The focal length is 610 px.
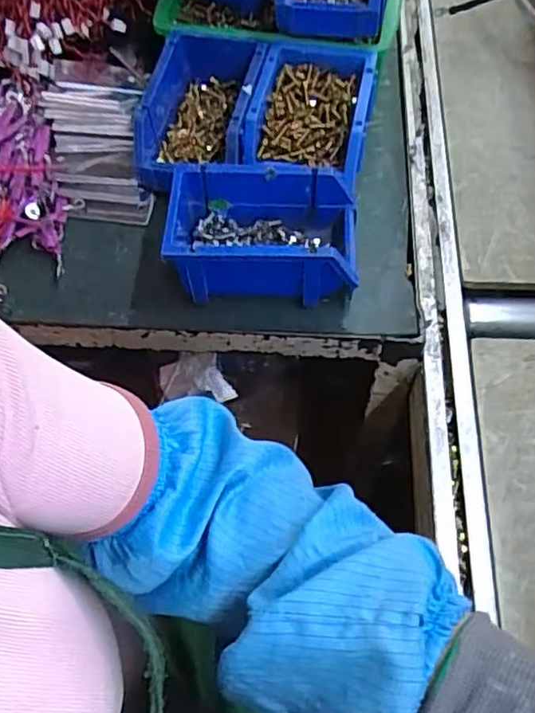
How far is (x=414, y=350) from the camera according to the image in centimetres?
54.0

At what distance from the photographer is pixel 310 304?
1.825 feet

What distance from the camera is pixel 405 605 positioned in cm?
26.7

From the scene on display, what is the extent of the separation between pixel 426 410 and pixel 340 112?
0.300 metres

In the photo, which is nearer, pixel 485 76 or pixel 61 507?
pixel 61 507

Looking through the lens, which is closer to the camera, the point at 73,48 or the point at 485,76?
the point at 73,48

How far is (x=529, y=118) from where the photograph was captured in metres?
0.725

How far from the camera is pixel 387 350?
1.785 feet

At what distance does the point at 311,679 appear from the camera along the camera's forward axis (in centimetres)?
27.9

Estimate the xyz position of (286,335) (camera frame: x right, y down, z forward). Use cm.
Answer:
(1.7, -1.7, 54.1)

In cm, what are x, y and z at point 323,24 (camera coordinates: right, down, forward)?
(5.5, -32.4, 61.6)

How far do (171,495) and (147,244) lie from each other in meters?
0.333

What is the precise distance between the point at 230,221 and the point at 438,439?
0.271m

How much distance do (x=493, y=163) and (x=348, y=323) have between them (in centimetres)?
28.0

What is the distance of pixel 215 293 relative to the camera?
55.2 centimetres

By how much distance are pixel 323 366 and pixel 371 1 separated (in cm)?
50.2

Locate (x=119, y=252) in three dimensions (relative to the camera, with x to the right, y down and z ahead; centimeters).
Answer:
(-13.7, -9.5, 57.9)

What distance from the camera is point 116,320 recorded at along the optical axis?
0.547 m

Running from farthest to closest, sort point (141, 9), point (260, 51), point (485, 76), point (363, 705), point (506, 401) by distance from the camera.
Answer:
point (485, 76)
point (141, 9)
point (260, 51)
point (506, 401)
point (363, 705)

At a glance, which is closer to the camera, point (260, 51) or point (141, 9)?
point (260, 51)

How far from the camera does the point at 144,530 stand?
0.306 metres

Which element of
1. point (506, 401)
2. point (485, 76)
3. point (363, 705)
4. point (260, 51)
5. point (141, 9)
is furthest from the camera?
point (485, 76)

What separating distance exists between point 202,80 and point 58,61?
5.90 inches
